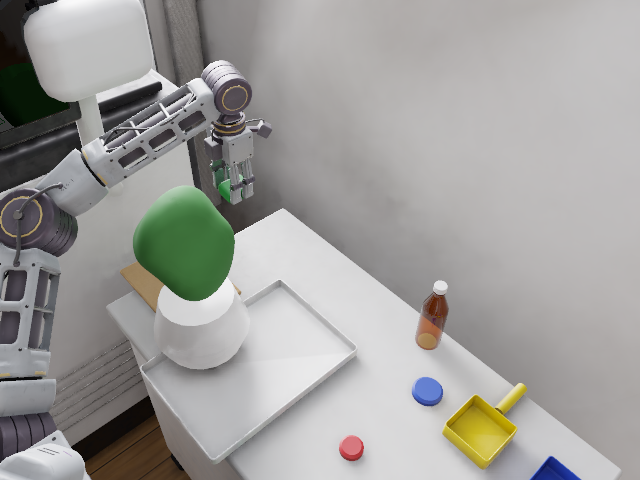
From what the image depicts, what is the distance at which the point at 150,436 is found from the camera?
7.494 ft

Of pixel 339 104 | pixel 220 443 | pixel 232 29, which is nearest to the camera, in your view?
pixel 220 443

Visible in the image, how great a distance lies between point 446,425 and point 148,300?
846 millimetres

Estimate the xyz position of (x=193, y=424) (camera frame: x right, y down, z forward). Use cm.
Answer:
(-29.3, 42.7, 131.3)

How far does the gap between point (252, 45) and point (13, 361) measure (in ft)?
5.011

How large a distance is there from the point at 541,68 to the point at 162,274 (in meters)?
0.939

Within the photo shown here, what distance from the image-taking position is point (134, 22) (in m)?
1.226

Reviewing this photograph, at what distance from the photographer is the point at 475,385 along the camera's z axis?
1.405 m

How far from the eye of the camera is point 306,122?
80.69 inches

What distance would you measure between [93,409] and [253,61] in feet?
4.581

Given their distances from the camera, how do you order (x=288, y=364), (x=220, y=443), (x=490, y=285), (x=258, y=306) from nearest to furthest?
(x=220, y=443), (x=288, y=364), (x=258, y=306), (x=490, y=285)

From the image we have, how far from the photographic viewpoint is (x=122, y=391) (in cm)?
208.8

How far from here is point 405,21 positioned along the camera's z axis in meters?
1.497

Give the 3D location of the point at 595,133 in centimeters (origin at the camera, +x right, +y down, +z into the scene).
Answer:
(60.5, -23.4, 124.5)

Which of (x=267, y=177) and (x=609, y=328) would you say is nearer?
(x=609, y=328)

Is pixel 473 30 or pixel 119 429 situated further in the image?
pixel 119 429

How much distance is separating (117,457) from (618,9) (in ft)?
7.199

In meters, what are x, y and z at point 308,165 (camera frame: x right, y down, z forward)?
(-0.044, -0.285, 2.171)

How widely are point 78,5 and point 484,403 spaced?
1.244 metres

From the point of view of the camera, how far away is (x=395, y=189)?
1.847m

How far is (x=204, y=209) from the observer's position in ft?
3.873

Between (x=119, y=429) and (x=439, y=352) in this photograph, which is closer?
(x=439, y=352)

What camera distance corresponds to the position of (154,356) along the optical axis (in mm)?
1449
